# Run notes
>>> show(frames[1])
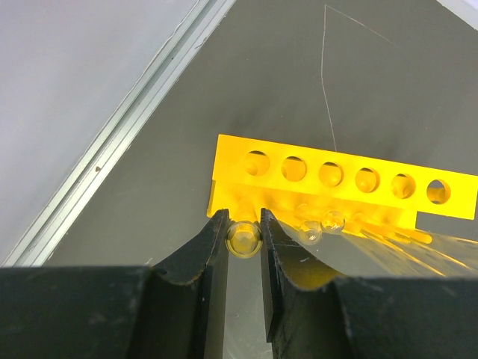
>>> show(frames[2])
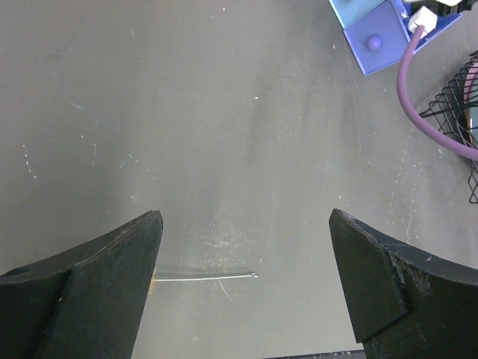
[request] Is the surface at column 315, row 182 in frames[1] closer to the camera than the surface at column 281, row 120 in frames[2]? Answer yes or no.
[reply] yes
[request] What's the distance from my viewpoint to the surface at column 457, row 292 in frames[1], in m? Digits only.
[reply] 0.032
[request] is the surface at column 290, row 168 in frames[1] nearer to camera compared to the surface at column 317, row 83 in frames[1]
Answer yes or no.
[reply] yes
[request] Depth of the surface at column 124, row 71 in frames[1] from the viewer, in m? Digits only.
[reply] 0.319
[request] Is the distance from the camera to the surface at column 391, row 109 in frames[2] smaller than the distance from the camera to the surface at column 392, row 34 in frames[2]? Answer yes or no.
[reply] no
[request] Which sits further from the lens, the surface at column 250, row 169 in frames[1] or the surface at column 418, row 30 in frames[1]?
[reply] surface at column 418, row 30 in frames[1]
